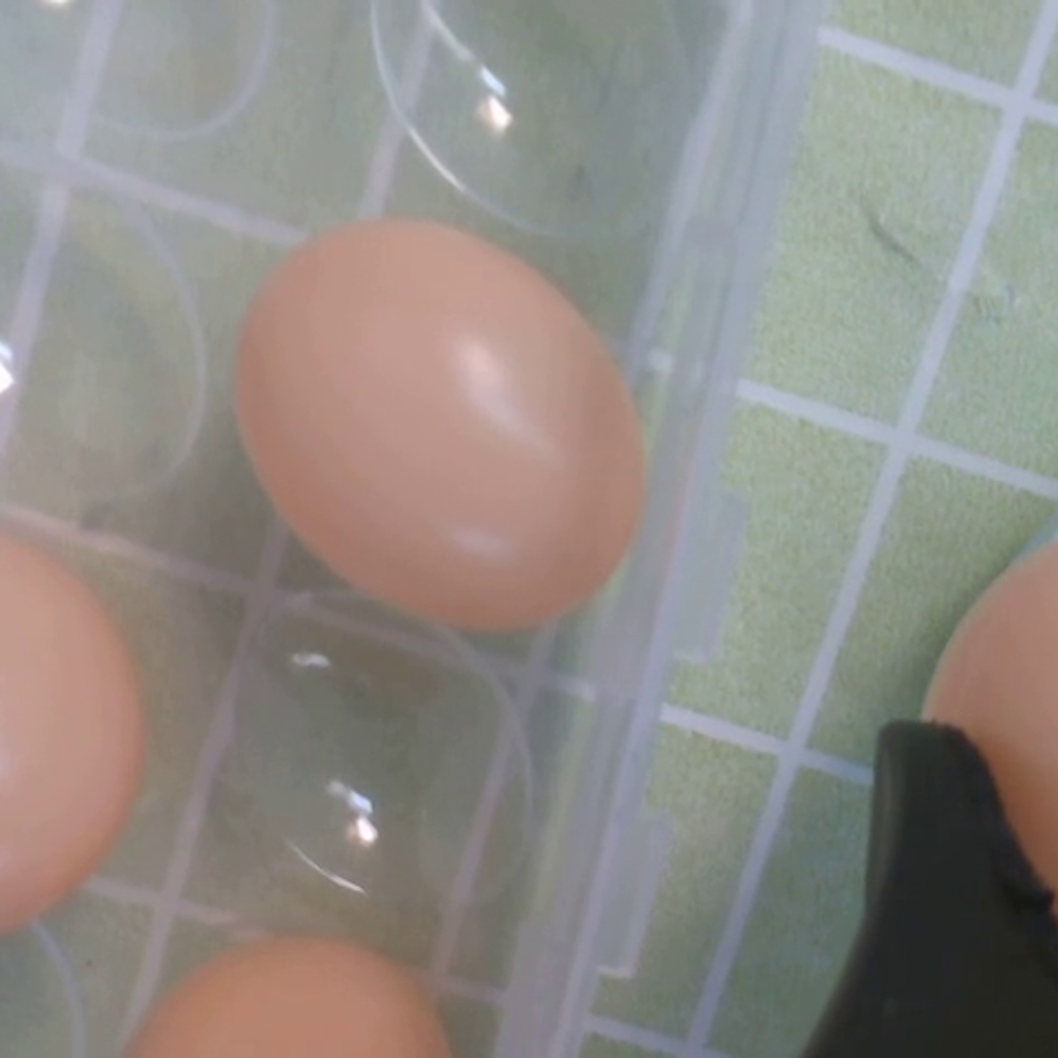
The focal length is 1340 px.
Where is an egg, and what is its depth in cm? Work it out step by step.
Pixel: (441, 428)
Edges: (279, 266), (599, 586)
Size in the image = √((599 − 279)² + (586 − 266)²) = 453 px
Physical size ≈ 5.1 cm
Distance from the camera = focal length × physical size / size in the image = 1340 × 5.1 / 453 = 15.1 cm
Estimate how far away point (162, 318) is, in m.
0.182
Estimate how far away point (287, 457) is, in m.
0.148
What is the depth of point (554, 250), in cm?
18.0
